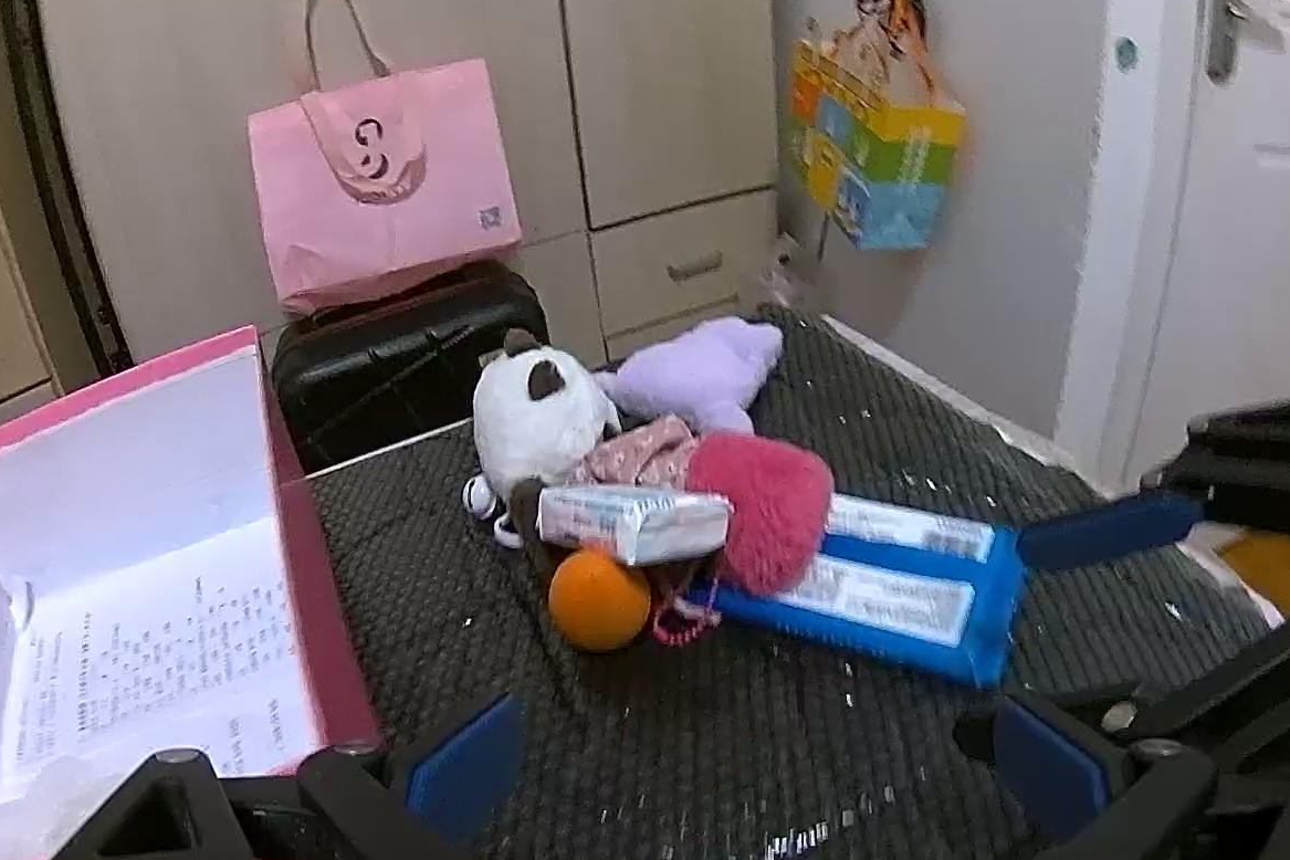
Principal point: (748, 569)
quick one: x, y, z of the purple plush from the camera in millimeters? axes x right, y down, z forward.
-26, -70, 431
Determine the vector, in millimeters, from the camera's origin to the orange ball, with components along x right, y down, z forward.
-55, 34, 302
